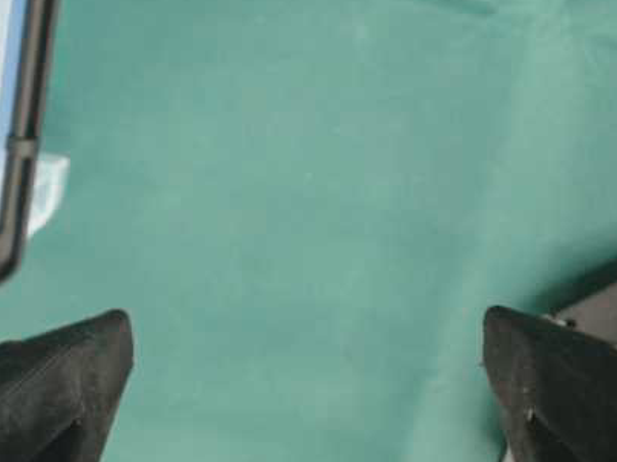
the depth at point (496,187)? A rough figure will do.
41 cm, roughly.
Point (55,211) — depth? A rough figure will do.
The camera is 42 cm from point (55,211).
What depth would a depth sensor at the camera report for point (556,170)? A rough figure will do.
It's roughly 40 cm from the lens.
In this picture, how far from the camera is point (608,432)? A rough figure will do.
Approximately 11 cm.
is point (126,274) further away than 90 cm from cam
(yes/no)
No
